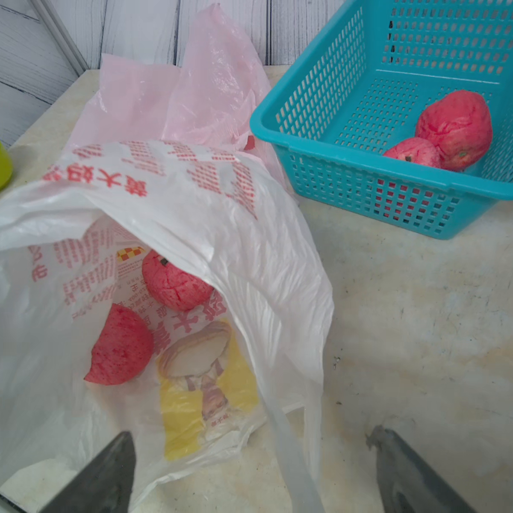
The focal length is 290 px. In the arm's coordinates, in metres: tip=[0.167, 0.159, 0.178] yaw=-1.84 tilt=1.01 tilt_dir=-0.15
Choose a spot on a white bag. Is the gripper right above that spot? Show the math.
White bag: at (113, 209)
Spot straight below the gripper: (296, 447)
Gap right in the image: about -0.053 m
Gap up in the image: about 0.071 m
Image right, in the arm's axes = (cos(yaw), sin(yaw)) = (cos(-1.84), sin(-1.84)) = (-0.266, -0.964)
Image up, in the arm's axes = (-sin(yaw), cos(yaw)) = (0.964, -0.266)
Move = gap right * image right + gap up * image up = -0.053 * (-0.266, -0.964) + 0.071 * (0.964, -0.266) = (0.083, 0.032) m
New position = tip + move = (0.167, 0.159) + (0.083, 0.032) = (0.250, 0.191) m
Length of the move = sqrt(0.083^2 + 0.032^2) = 0.089 m
Lined up (within 0.02 m)? 0.089 >= 0.02, so no
